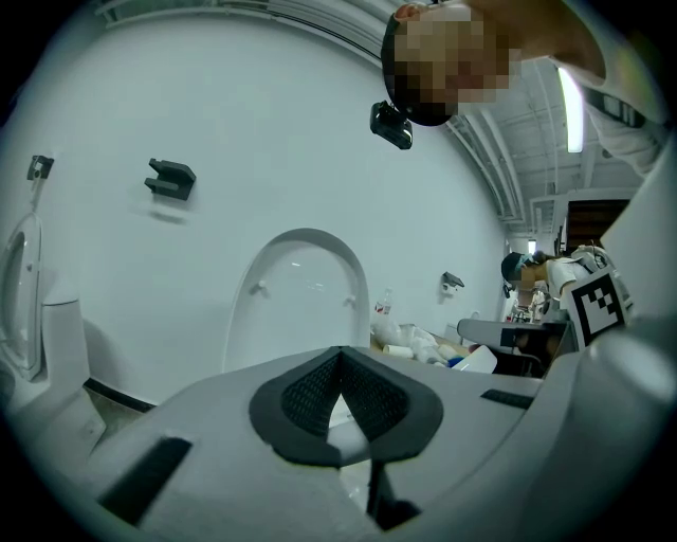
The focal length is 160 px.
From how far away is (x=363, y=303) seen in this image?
46.8 centimetres

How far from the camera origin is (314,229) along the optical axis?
0.398 meters

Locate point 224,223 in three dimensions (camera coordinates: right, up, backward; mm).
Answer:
(-406, 161, -499)

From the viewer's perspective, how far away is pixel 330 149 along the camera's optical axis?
66.7 cm

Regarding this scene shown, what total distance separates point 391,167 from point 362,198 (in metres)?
0.339

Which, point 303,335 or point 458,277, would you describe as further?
point 458,277

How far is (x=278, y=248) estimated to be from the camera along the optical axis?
371 millimetres

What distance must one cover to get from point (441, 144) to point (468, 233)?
0.923 m

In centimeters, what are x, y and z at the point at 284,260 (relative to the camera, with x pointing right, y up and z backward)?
(-13.0, 1.8, -37.8)

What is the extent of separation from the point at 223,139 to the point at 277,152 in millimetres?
234

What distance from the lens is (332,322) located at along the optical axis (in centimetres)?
43.3

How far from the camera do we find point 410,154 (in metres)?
0.929

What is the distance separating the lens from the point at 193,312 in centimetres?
45.6

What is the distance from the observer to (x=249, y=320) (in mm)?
318

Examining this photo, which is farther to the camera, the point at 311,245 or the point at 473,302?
the point at 473,302

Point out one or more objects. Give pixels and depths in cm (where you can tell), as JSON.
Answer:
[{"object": "lid", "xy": [307, 296], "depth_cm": 40.2}, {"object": "dark wall bracket", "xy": [169, 179]}]

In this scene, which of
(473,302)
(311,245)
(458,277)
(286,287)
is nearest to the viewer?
(286,287)

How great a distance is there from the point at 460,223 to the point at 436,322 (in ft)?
3.103
